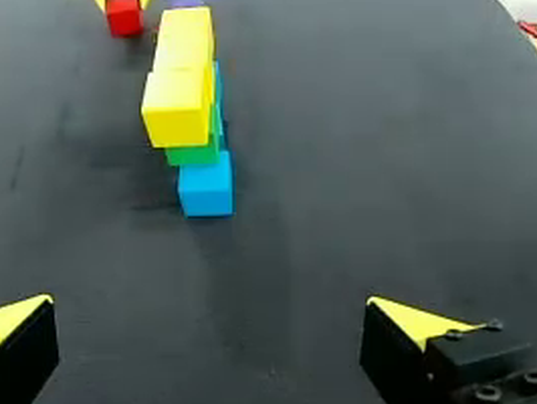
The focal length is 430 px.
The yellow cube @ 176,97 is approximately 3.4 centimeters in width.
The blue cube @ 202,184 has a depth from the camera of 24.9 centimeters.
